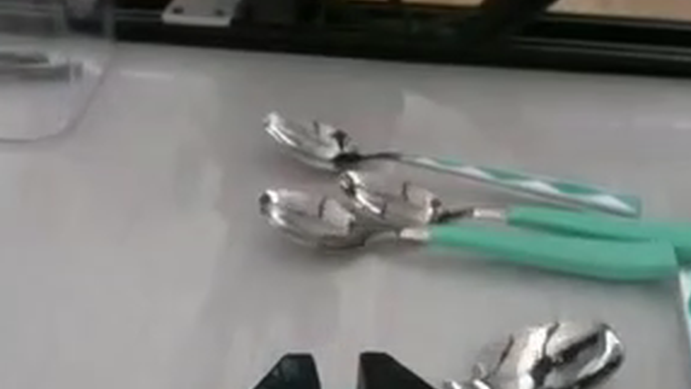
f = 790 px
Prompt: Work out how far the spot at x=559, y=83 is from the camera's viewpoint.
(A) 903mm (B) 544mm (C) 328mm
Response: B

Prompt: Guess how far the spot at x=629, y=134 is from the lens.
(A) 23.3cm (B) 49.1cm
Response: B

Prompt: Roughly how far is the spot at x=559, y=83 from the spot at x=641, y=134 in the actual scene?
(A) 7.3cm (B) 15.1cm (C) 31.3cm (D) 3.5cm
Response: A

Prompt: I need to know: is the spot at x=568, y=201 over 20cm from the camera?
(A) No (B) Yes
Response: B

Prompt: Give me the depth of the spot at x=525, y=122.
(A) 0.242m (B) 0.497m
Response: B

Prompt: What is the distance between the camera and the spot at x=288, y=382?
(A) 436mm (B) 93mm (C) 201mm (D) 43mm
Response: B

